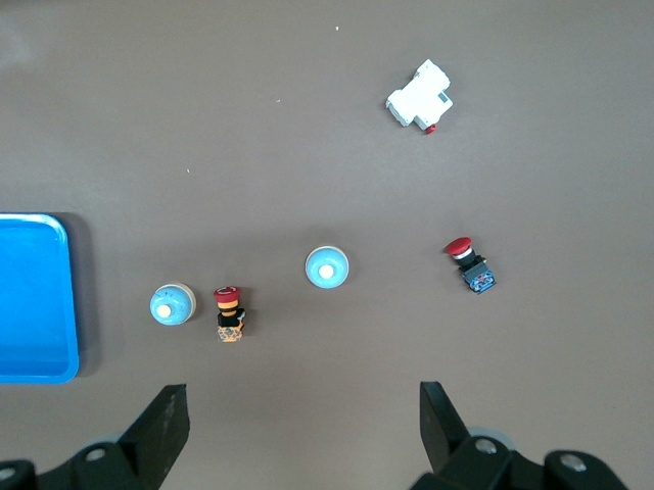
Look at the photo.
depth from camera for the spot at (487, 103)
Give it in centimetres. Round it. Format: JSON
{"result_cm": 55}
depth from camera for the spot at (248, 444)
Give it in centimetres. Round it. Format: JSON
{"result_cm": 64}
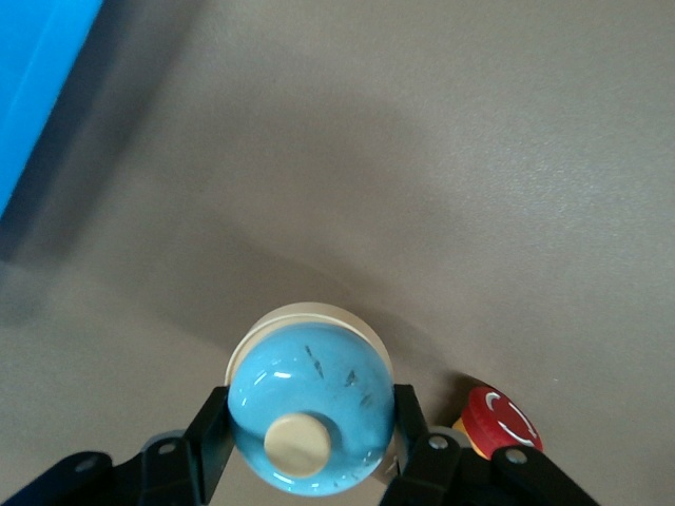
depth from camera for the spot at (182, 452)
Give it in centimetres. Round it. Format: JSON
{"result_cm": 11}
depth from camera for the spot at (238, 118)
Give it in centimetres. Round it. Format: JSON
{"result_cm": 18}
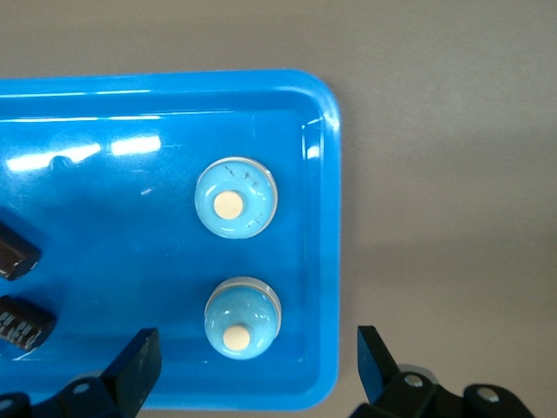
depth from camera for the spot at (331, 109)
Give it in centimetres. Round it. Format: JSON
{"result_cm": 23}
depth from camera for the spot at (305, 313)
Give it in centimetres. Round it. Format: JSON
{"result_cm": 29}
